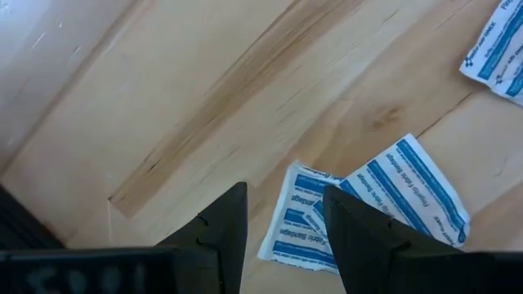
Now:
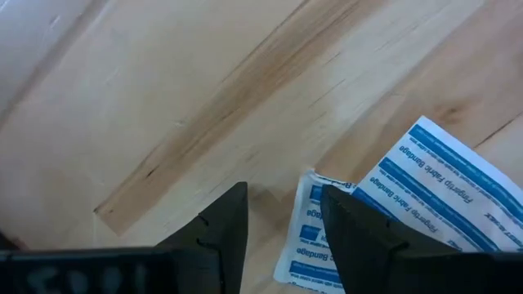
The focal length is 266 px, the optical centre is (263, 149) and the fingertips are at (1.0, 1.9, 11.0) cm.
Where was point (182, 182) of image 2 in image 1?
[178, 174]
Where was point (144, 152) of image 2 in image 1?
[146, 151]
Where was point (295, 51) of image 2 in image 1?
[263, 67]
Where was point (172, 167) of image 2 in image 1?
[169, 162]
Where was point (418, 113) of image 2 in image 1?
[363, 115]
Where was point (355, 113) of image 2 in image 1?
[314, 116]
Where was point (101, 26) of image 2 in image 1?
[113, 53]
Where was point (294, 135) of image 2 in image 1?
[266, 134]
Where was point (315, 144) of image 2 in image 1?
[283, 140]
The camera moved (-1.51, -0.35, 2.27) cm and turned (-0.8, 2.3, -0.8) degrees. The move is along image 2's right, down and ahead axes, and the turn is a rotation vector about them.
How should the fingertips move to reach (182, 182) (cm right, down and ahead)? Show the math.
In image 1: (178, 174)
Lens distortion: small
Corrected for the turn = (178, 174) rotated by (0.8, -2.3, 0.8) degrees = (166, 169)
Disparity in x = 166 − 182 = -16 px
Pixels from centre = 166 − 263 = -97 px
Depth = (focal length × move right − pixels from centre × move ahead) ÷ disparity = (266 × (-1.51) − (-97) × 2.27) ÷ (-16) = (-401.66 − (-220.19)) ÷ (-16) = -181.47 ÷ (-16) = 11.3 cm
Right of the camera = (x − centre x) × depth ÷ focal length = (182 − 263) × 11.3 ÷ 266 = -3.4 cm
Down from the camera = (y − centre y) × depth ÷ focal length = (182 − 149) × 11.3 ÷ 266 = 1.4 cm
From the fingertips = (right, down, depth) − fingertips = (-3.4, 1.4, 11.3) − (1.0, 1.9, 11.0) = (-4.4, -0.5, 0.3) cm
Is that point where the fingertips would close? maybe
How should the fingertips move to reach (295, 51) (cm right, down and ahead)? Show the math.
In image 1: (263, 67)
Lens distortion: small
Corrected for the turn = (263, 67) rotated by (0.8, -2.3, 0.8) degrees = (253, 63)
Disparity in x = 253 − 295 = -42 px
Pixels from centre = 253 − 263 = -10 px
Depth = (focal length × move right − pixels from centre × move ahead) ÷ disparity = (266 × (-1.51) − (-10) × 2.27) ÷ (-42) = (-401.66 − (-22.7)) ÷ (-42) = -378.96 ÷ (-42) = 9.0 cm
Right of the camera = (x − centre x) × depth ÷ focal length = (295 − 263) × 9.0 ÷ 266 = 1.1 cm
Down from the camera = (y − centre y) × depth ÷ focal length = (51 − 149) × 9.0 ÷ 266 = -3.3 cm
From the fingertips = (right, down, depth) − fingertips = (1.1, -3.3, 9.0) − (1.0, 1.9, 11.0) = (0.1, -5.2, -2.0) cm
Is that point where the fingertips would close? no
